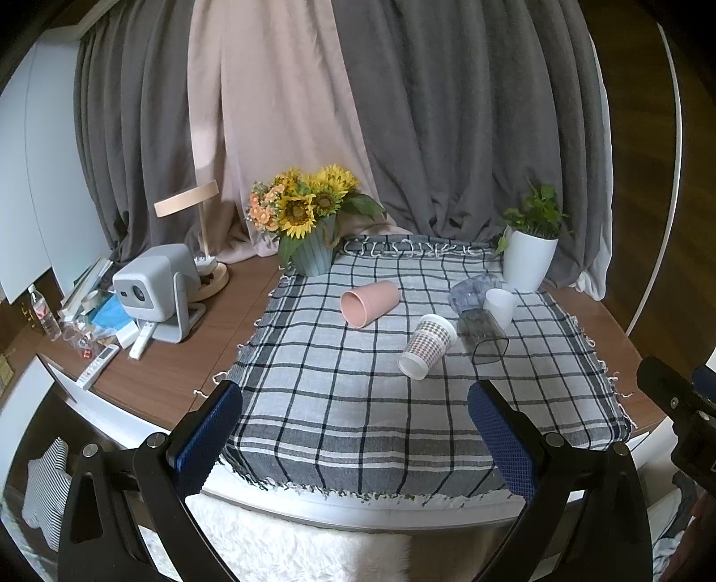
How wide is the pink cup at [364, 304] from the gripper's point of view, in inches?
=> 2.5 inches
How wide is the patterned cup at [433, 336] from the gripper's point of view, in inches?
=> 2.3 inches
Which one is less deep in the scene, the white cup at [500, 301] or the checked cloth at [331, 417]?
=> the checked cloth
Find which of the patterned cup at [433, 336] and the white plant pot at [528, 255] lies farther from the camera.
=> the white plant pot
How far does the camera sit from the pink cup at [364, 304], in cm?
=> 48.3 centimeters
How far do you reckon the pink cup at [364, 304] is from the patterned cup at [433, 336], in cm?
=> 13.8 centimeters
